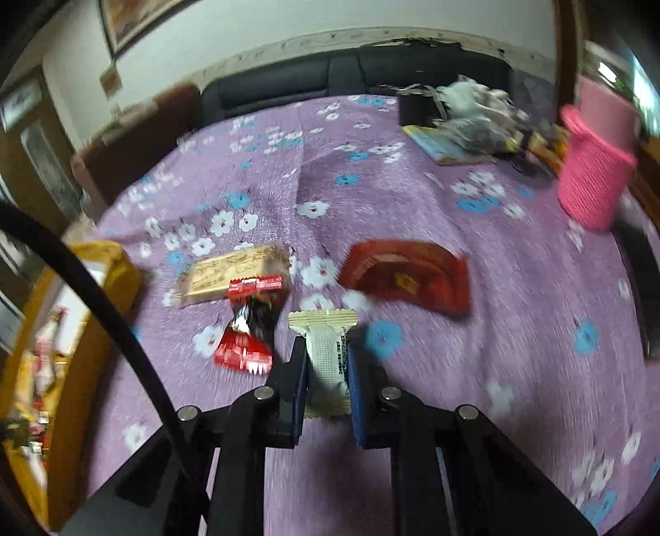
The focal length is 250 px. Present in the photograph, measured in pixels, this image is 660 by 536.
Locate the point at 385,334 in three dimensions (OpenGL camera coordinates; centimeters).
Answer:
(3.3, -3.1, -13.7)

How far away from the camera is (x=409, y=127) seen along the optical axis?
0.28 meters

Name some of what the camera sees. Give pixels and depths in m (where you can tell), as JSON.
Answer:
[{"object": "dark red pouch", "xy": [408, 276], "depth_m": 0.133}, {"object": "tan bar", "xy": [231, 274], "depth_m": 0.172}, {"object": "purple cloth", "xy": [516, 330], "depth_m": 0.118}, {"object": "red-black candy", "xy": [248, 330], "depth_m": 0.135}, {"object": "pink basket", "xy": [594, 181]}, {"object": "white wafer pack", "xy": [328, 359], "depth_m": 0.109}]

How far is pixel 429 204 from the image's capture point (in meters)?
0.18

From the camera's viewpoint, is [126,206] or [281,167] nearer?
[281,167]

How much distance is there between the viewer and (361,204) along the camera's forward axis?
0.667 feet

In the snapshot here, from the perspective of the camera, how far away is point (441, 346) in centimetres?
12.5

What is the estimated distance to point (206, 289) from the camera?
17.0 centimetres

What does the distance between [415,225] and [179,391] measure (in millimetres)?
201

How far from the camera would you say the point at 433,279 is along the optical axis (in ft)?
0.41

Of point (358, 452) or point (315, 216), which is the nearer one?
point (358, 452)

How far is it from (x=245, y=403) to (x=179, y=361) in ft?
0.35

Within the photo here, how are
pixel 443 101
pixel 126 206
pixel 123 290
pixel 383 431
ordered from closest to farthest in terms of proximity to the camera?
1. pixel 383 431
2. pixel 123 290
3. pixel 443 101
4. pixel 126 206

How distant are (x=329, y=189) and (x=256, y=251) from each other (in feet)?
0.31

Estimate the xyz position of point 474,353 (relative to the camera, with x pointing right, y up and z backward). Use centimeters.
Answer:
(8.0, -4.1, -11.7)

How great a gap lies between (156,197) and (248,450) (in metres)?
0.39

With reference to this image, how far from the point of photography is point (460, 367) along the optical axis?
116mm

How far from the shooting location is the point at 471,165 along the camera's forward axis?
0.23m
